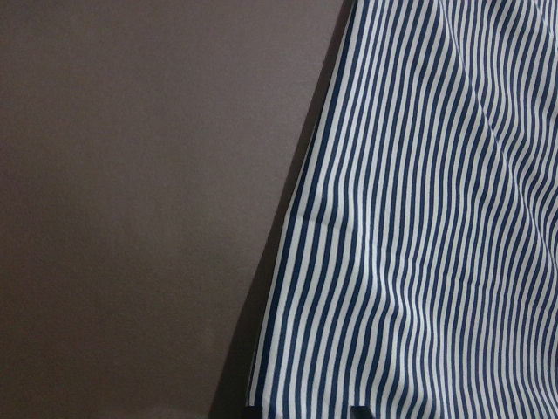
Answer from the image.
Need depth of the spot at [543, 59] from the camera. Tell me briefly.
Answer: Looks like 28.2 centimeters.
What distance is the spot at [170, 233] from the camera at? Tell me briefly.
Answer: Maybe 16.8 centimeters.
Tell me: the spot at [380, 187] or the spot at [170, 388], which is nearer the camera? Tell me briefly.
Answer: The spot at [170, 388], by the look of it.
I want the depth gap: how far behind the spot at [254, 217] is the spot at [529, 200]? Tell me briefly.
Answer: 8.2 centimeters, approximately.
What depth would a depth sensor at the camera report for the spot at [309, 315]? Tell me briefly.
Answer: Approximately 18.5 centimeters.
